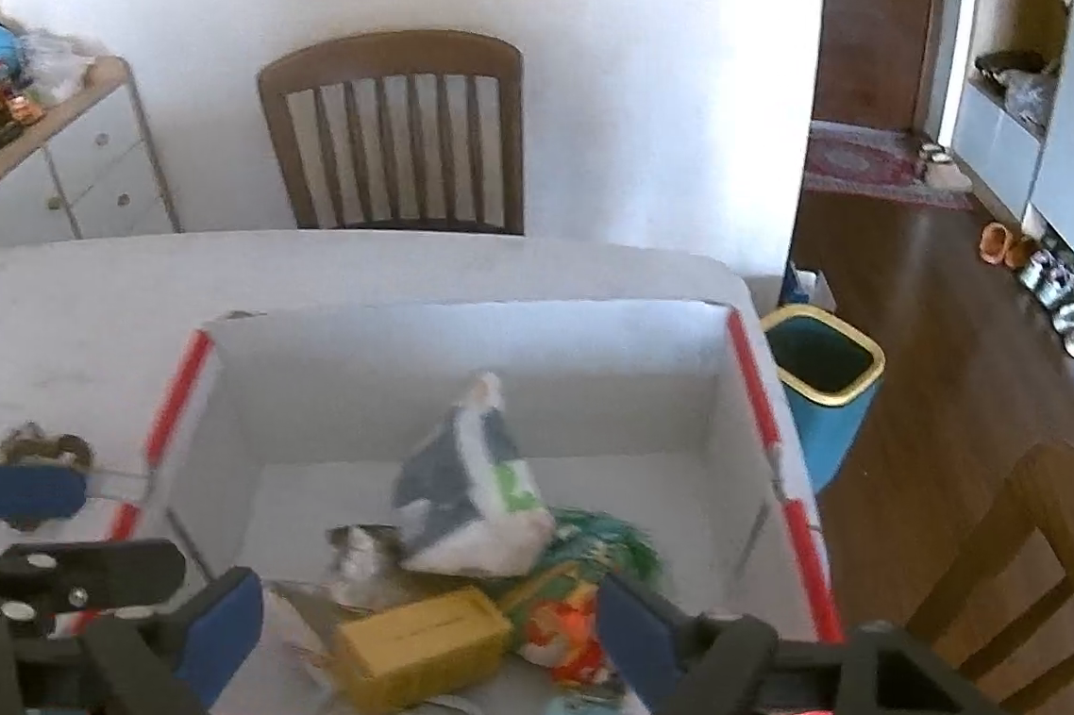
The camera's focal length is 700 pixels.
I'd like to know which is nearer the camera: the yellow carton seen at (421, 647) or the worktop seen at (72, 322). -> The yellow carton.
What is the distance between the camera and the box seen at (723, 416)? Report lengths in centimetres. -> 34.4 centimetres.
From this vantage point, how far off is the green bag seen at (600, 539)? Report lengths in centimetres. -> 31.6 centimetres.
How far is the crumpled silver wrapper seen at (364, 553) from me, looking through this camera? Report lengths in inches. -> 12.7 inches.
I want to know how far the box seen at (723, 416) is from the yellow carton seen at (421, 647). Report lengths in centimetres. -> 19.5 centimetres.
